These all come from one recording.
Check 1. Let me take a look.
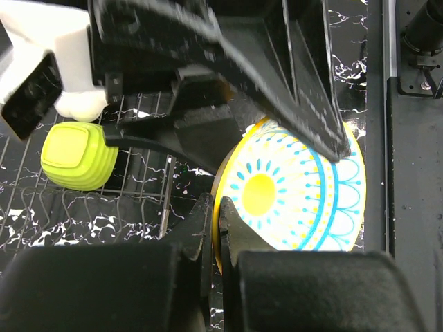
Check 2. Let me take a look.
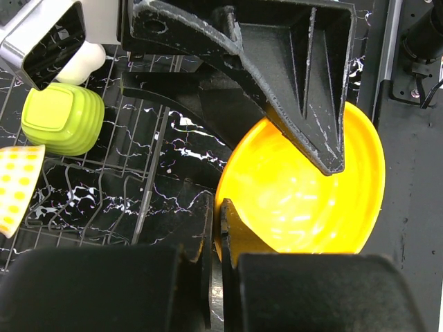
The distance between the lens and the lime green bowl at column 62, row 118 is 344mm.
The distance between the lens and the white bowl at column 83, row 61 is 384mm.
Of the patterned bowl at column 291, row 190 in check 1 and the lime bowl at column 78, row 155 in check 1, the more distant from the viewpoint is the lime bowl.
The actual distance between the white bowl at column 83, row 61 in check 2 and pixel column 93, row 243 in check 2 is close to 262mm.
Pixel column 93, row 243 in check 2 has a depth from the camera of 385mm.
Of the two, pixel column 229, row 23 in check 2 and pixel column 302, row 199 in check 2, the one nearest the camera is pixel column 229, row 23 in check 2.
